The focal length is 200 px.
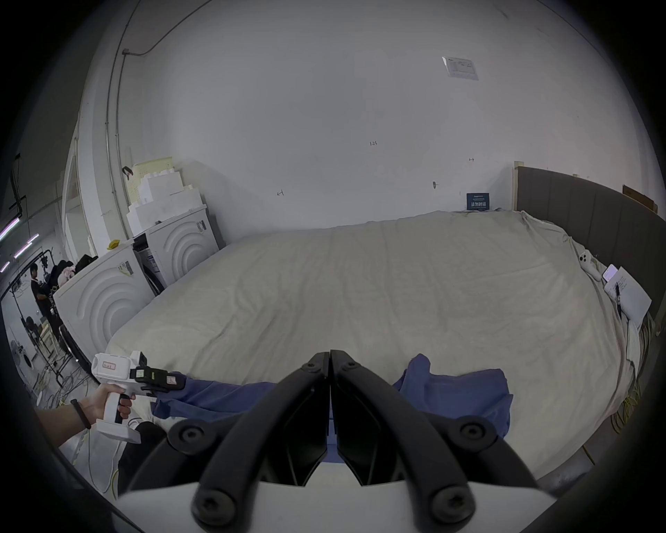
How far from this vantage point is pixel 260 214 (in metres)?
1.31

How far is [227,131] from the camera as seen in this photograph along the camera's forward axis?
1.05 metres

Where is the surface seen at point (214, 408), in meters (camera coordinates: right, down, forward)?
(-0.203, 0.241, 0.239)

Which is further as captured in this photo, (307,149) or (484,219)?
(307,149)

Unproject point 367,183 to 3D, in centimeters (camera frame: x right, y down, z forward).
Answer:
(20.2, -50.0, 109.9)

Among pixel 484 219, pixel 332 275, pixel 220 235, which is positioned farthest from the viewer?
pixel 220 235

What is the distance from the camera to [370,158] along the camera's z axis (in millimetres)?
1027

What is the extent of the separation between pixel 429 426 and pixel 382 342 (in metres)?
0.34

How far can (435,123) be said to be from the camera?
33.45 inches

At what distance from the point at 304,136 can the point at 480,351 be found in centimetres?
128.3

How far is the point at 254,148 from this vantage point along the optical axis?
3.582 feet

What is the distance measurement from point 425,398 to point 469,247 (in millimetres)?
585

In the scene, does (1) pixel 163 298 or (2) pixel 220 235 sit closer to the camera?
(1) pixel 163 298

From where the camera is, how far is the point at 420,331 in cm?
36.2

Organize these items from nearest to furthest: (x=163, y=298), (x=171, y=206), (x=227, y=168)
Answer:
(x=163, y=298) < (x=171, y=206) < (x=227, y=168)

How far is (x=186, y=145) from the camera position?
111.9cm

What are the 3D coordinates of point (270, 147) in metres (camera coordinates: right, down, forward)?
(-0.401, -0.766, 1.079)

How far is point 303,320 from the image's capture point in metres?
0.46

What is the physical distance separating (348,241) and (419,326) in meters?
0.56

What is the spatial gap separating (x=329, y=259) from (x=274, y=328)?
0.36 metres

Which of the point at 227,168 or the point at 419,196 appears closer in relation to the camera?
the point at 419,196

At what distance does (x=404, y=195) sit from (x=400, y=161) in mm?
207

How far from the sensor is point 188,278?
0.85 meters
